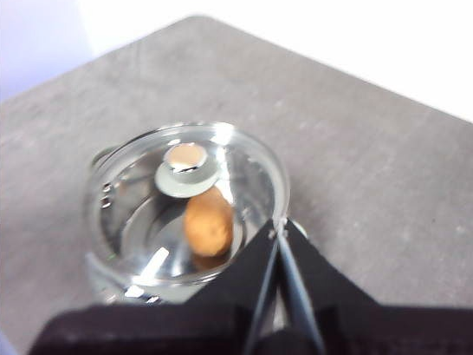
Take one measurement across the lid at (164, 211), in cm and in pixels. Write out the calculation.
Physical size ≈ 23.2 cm
Edges: (103, 265), (251, 136)
Size in pixels = √((251 - 103)² + (265 - 136)²) = 196 px
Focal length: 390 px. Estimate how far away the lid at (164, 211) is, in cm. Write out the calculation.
Depth = focal length × physical size / size in pixels = 390 × 23.2 / 196 = 46.2 cm
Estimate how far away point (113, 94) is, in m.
0.81
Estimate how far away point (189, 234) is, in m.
0.47
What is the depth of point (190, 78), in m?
0.87
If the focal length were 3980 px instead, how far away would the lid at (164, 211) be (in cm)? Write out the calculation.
Depth = focal length × physical size / size in pixels = 3980 × 23.2 / 196 = 471.1 cm
